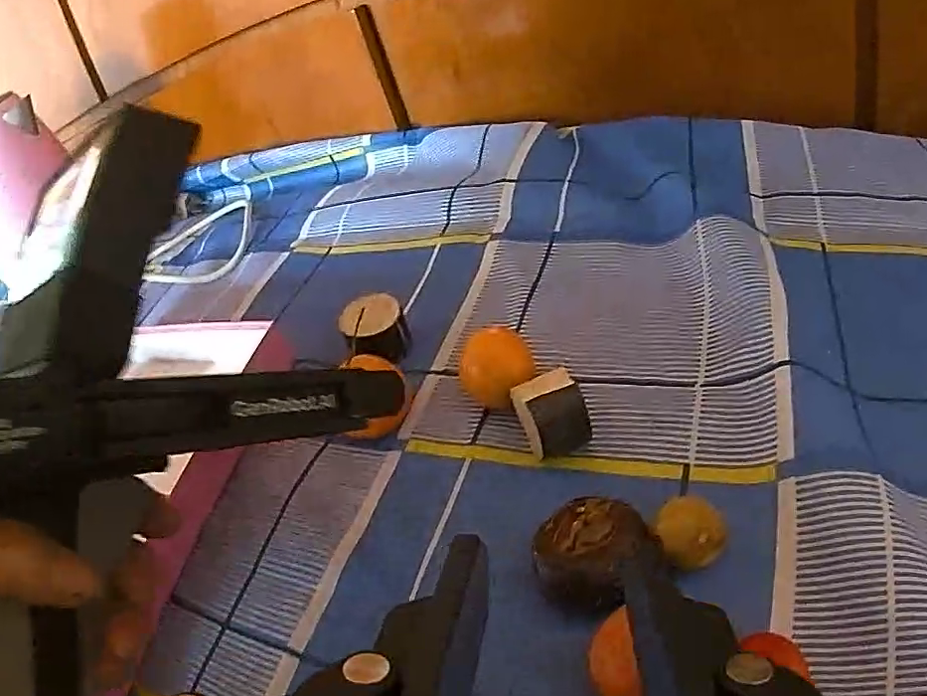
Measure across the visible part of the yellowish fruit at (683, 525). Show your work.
Real span ~ 2.6 cm
Edges: (662, 504), (716, 558)
Span in the image = sqrt((716 - 662)**2 + (558 - 504)**2) = 76 px
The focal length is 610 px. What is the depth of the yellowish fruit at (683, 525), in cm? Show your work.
Depth = focal length * real span / span in the image = 610 * 2.6 / 76 = 20.9 cm
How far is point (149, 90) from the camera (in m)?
0.492
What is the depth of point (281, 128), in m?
0.511
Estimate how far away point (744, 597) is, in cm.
19.4
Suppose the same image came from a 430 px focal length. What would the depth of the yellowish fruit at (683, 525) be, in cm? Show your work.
Depth = focal length * real span / span in the image = 430 * 2.6 / 76 = 14.7 cm
